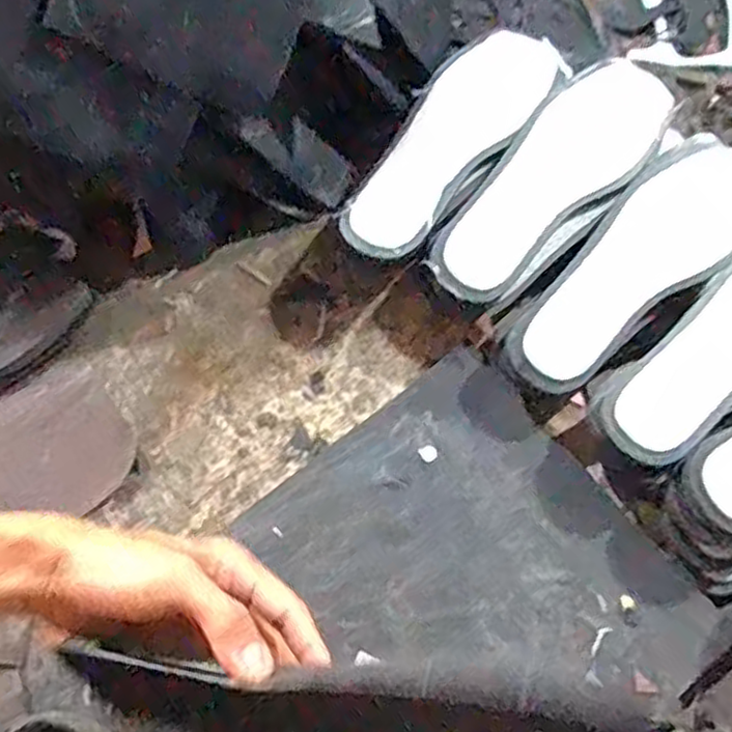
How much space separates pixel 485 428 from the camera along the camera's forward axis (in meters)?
0.57

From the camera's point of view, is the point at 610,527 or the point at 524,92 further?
the point at 524,92

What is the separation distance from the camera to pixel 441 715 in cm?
49.6

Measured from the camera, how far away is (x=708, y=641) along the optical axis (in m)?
0.52

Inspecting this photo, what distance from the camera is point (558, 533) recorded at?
0.55 meters

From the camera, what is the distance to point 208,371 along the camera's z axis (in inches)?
23.39

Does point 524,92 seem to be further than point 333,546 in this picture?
Yes

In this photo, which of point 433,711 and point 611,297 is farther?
point 611,297

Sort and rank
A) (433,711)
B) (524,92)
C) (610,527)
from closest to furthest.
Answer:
(433,711) → (610,527) → (524,92)

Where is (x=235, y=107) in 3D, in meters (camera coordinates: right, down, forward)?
(-0.106, -0.211, 0.601)

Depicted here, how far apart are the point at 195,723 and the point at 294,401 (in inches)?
9.37

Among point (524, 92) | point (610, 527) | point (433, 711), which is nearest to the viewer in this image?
point (433, 711)

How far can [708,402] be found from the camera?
1.747 ft

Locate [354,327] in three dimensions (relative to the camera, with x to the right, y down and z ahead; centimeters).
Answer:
(-1.0, -3.2, 61.5)

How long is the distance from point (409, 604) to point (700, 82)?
55.7 cm

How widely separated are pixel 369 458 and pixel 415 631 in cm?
12.9

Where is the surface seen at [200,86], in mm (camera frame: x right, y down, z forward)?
(-132, -223, 590)

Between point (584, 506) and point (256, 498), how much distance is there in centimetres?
24.7

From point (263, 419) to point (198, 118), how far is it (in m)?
0.25

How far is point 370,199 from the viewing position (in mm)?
579

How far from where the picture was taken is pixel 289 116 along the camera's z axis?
616 millimetres

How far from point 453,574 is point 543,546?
2.81 inches

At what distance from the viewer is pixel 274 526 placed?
0.54m
